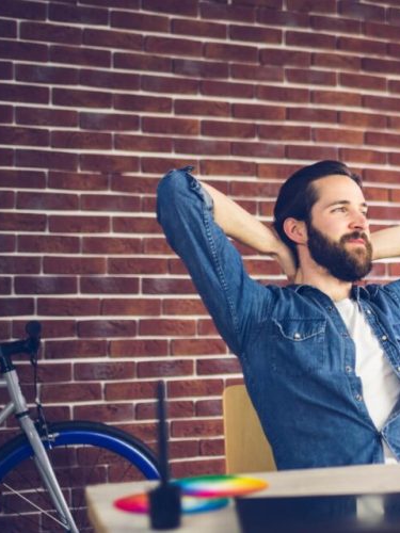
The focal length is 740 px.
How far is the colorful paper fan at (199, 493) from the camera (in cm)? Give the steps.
Endpoints: (113, 506), (267, 485)
True size ≈ 19.9 cm
Size in the image = √((267 − 113)² + (506 − 485)²) = 155 px
Distance from the camera = focal length × true size / size in the image = 740 × 19.9 / 155 = 95.0 cm
